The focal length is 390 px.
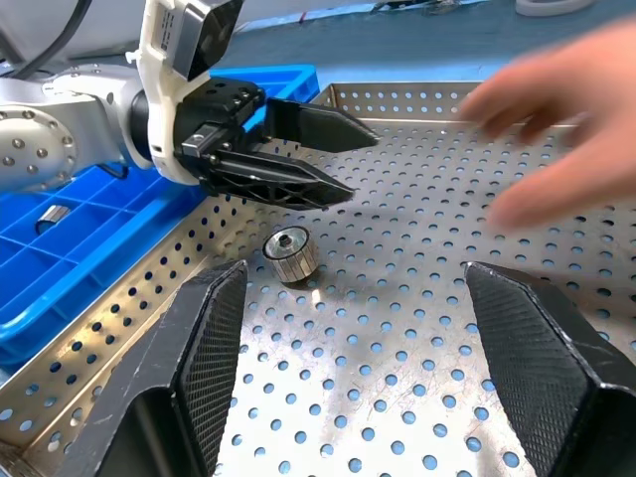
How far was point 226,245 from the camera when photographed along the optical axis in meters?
0.311

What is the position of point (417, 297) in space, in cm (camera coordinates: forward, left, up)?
(23.4, -6.3, -3.4)

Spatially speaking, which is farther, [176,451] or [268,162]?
[268,162]

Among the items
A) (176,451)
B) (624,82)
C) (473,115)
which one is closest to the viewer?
(176,451)

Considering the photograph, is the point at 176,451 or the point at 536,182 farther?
the point at 536,182

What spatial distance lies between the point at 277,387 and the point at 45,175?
173 millimetres

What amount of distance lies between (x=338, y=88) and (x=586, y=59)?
0.281 m

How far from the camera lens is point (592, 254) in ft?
0.744

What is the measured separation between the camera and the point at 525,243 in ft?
0.808

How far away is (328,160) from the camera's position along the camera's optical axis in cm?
37.4

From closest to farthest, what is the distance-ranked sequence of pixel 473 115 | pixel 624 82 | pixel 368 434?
pixel 624 82, pixel 368 434, pixel 473 115

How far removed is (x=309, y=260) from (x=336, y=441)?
0.112m

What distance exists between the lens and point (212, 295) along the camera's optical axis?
0.259ft

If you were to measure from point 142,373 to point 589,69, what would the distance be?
0.640 feet

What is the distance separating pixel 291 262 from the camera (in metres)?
0.252

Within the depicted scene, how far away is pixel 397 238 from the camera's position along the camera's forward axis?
0.275 meters

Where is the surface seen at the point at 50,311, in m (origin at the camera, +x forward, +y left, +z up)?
(0.208, 0.141, -0.038)

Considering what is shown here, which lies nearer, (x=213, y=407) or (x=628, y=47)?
(x=213, y=407)

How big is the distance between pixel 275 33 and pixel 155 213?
0.644 m

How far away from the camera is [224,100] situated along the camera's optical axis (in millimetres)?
230

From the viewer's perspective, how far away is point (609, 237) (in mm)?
234

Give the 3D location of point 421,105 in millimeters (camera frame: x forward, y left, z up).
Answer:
(381, -107, 132)

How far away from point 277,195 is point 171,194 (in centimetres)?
8.9
